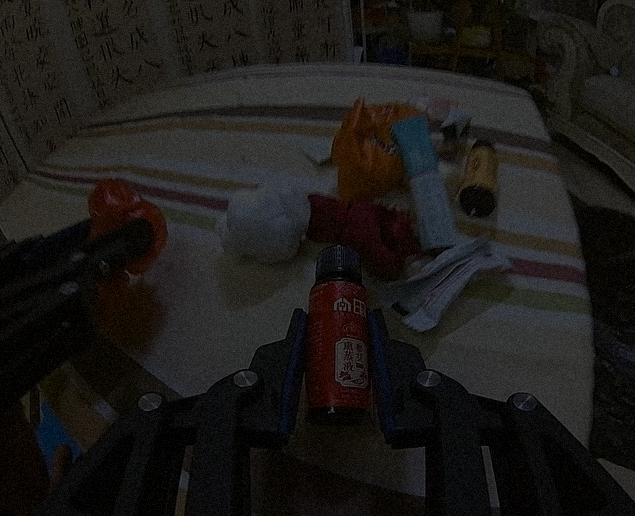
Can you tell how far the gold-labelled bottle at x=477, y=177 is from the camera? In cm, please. 16.6cm.
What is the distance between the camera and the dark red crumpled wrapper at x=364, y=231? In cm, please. 14.2cm.
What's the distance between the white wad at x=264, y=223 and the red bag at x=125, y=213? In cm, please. 7.1cm.
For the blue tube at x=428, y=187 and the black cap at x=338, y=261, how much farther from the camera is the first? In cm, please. 3.3cm.
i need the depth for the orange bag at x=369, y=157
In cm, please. 17.7cm.
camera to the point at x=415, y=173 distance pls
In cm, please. 16.8cm.
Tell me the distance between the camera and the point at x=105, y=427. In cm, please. 11.6cm.
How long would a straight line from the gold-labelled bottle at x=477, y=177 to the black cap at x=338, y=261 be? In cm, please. 10.6cm.
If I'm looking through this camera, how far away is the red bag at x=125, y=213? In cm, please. 13.3cm.
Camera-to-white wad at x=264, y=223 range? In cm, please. 15.3cm.
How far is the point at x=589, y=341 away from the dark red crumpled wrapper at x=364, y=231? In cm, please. 12.8cm.
